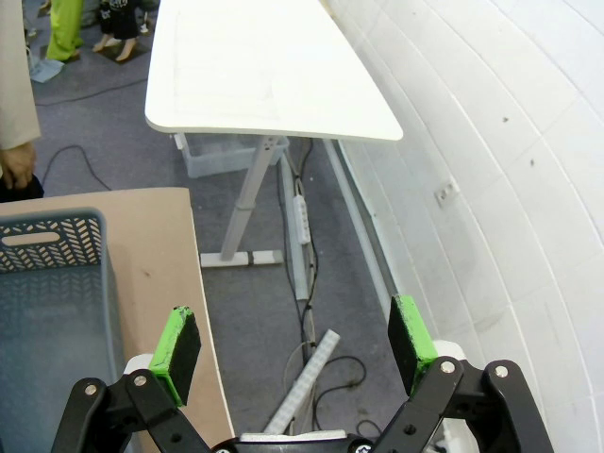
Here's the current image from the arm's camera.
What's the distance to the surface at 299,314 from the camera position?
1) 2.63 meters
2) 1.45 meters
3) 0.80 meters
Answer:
2
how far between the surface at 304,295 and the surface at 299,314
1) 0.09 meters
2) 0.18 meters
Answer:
1
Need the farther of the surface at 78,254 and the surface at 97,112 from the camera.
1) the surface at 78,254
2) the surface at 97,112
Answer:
2
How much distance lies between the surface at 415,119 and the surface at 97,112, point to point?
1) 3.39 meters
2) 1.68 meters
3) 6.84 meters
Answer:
2
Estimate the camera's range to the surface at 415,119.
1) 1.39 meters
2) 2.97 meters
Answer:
1
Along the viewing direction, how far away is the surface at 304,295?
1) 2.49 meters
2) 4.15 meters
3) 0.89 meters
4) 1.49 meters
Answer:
4
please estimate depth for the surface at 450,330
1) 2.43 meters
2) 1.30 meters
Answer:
2
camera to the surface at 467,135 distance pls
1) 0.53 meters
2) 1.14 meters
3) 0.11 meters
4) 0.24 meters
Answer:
2
